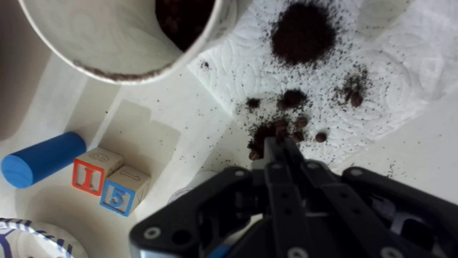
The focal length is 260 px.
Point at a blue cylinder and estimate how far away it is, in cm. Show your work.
Pixel: (46, 157)
Edges: (37, 143), (50, 175)
Size in pixels = sqrt((50 - 37)^2 + (175 - 143)^2) = 35 px
Physical size ≈ 2.8 cm
Depth = focal length * physical size / size in pixels = 260 * 2.8 / 35 = 20.8 cm
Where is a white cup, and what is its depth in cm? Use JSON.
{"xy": [107, 42], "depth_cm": 13.3}
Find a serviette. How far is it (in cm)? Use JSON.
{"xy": [400, 86], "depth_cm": 19.5}
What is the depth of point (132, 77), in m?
0.111
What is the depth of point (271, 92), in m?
0.213
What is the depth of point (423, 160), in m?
0.208
